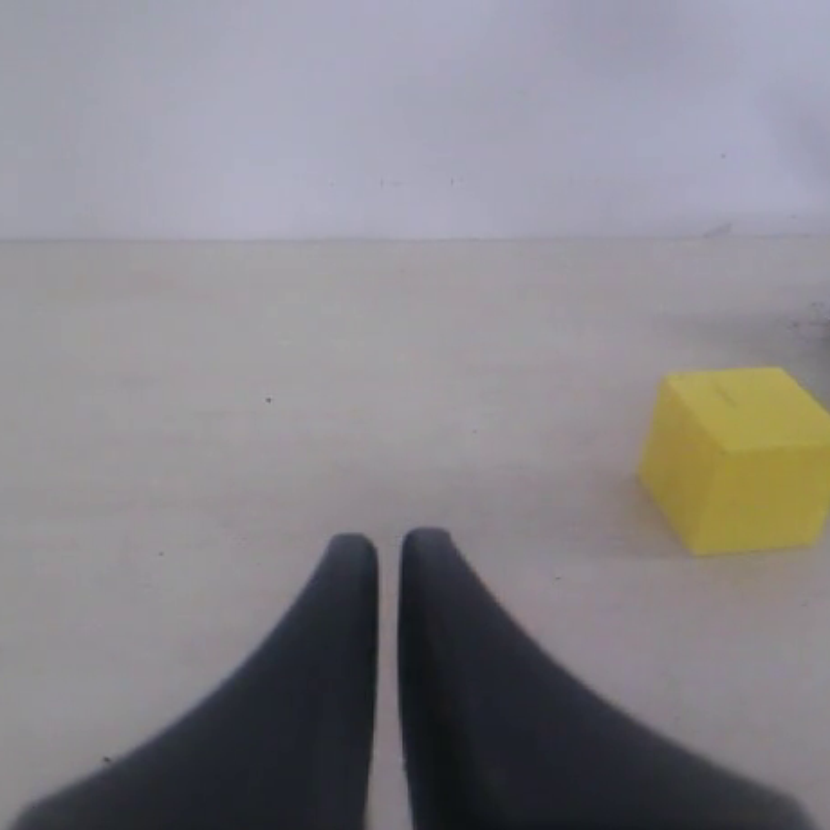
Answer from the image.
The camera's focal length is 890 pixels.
Say the depth of the cube located at [744, 461].
=> The camera is 14.4 inches from the cube located at [744, 461].
Left or right: which way must the jaws travel to line up with the cube located at [744, 461]?
=> Pretty sure it's right.
